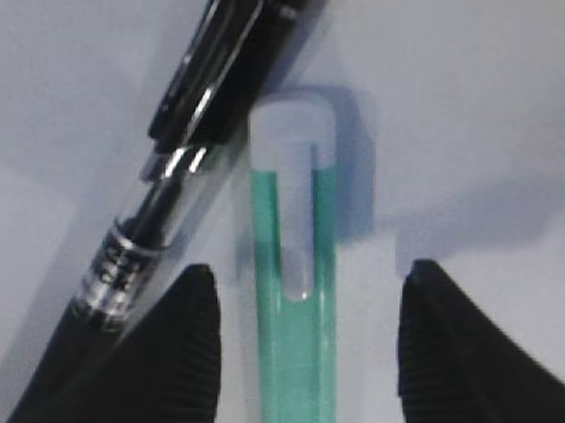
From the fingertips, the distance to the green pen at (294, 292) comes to 0.4 centimeters.
